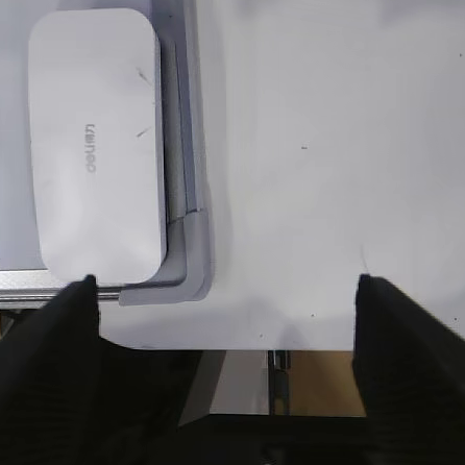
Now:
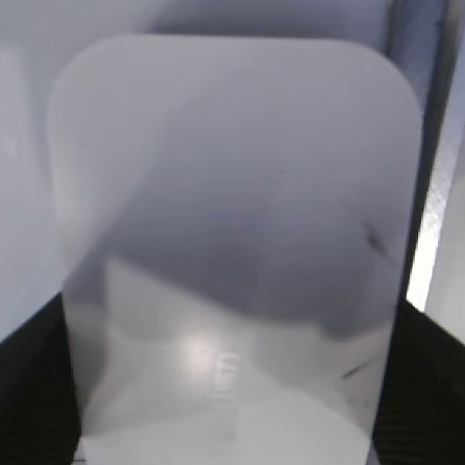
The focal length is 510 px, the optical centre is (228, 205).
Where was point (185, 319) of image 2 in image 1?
[62, 114]
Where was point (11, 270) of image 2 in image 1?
[5, 150]
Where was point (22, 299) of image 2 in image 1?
[9, 167]
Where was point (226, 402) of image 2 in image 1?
[79, 150]
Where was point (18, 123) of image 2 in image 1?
[13, 75]
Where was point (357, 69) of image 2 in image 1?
[119, 17]
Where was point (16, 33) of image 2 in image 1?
[15, 38]
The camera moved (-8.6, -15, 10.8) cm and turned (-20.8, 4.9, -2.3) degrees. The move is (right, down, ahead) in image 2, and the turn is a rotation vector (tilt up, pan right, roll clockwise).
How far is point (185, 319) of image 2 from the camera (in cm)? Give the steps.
Match in image 1: (62, 114)
Lens distortion: small
Corrected for the turn = (62, 114) rotated by (20.8, -4.9, 2.3) degrees = (-10, -118)
Disparity in y = -118 - 319 = -437 px
Pixels from centre = -118 - 205 = -323 px
Depth = (focal length · move down - pixels from centre · move ahead) / disparity = (510 · (-15) - (-323) · 10.8) / (-437) = (-7650 - (-3488.4)) / (-437) = -4161.6 / (-437) = 9.5 cm
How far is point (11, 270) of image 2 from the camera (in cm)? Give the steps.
Match in image 1: (5, 150)
Lens distortion: small
Corrected for the turn = (5, 150) rotated by (20.8, -4.9, 2.3) degrees = (-74, -74)
Disparity in y = -74 - 270 = -344 px
Pixels from centre = -74 - 205 = -279 px
Depth = (focal length · move down - pixels from centre · move ahead) / disparity = (510 · (-15) - (-279) · 10.8) / (-344) = (-7650 - (-3013.2)) / (-344) = -4636.8 / (-344) = 13.5 cm
